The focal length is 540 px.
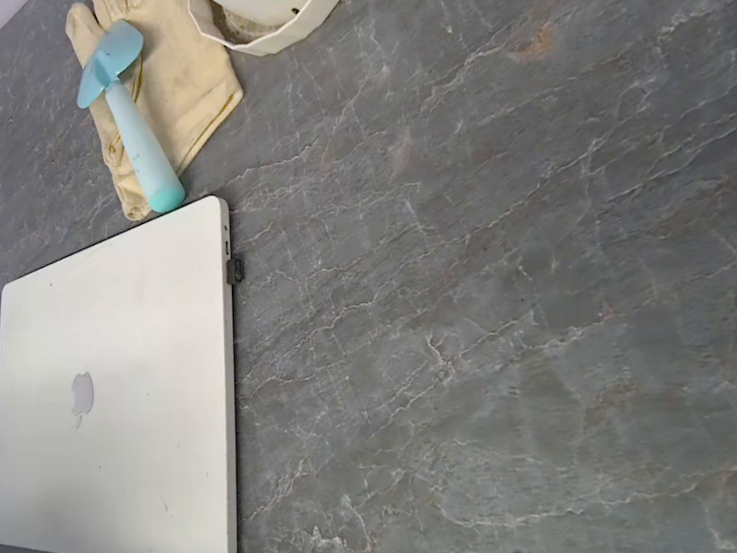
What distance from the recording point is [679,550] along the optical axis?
7.83 inches

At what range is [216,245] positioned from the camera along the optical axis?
13.07 inches

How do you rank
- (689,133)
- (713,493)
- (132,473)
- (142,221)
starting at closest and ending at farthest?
(713,493)
(689,133)
(132,473)
(142,221)

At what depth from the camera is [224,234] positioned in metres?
0.335

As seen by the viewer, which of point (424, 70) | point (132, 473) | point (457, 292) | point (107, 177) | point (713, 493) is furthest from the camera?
point (107, 177)

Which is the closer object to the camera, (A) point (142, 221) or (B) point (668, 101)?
(B) point (668, 101)

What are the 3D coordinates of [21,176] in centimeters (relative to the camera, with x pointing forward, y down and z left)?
(52.3, -9.4, 35.4)

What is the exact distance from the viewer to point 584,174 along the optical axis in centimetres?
23.5

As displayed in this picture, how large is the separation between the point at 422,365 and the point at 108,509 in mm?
248

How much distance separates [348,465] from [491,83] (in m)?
0.186

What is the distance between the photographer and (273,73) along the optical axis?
342 mm

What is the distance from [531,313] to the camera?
0.237m

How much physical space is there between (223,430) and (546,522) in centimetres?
17.6

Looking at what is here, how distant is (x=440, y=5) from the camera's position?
0.931 ft

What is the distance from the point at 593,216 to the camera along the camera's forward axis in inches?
9.10

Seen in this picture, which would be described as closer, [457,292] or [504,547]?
[504,547]

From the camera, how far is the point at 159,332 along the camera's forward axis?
13.77 inches

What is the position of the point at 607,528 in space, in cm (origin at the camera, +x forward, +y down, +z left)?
(21.1, 8.8, -8.9)

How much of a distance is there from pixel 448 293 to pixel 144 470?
0.226 metres

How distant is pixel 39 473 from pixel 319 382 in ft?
0.922

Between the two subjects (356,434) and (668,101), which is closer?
(668,101)

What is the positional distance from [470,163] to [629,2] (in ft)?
0.282

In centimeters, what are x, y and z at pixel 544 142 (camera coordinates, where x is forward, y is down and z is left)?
(24.6, -5.5, -7.6)
